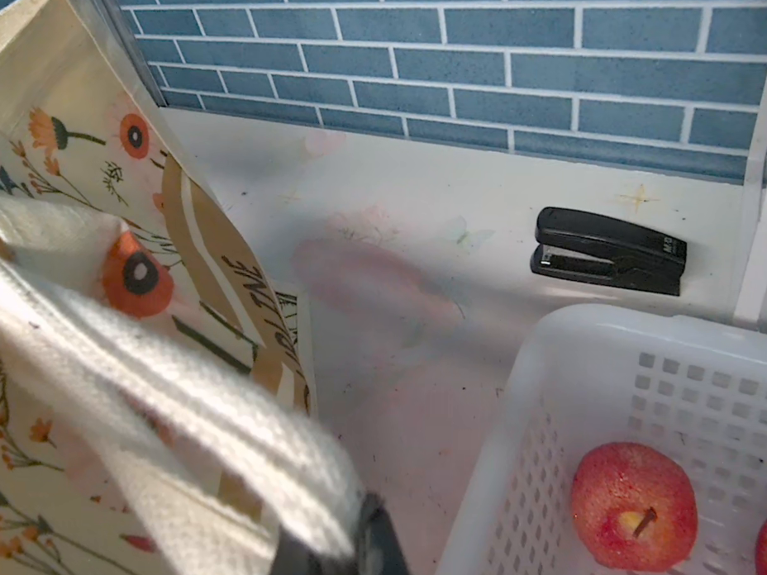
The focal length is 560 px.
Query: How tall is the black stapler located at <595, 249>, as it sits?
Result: about 4.7 centimetres
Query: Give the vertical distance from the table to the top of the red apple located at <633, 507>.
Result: about 6.4 centimetres
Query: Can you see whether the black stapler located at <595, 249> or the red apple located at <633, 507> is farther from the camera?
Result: the black stapler
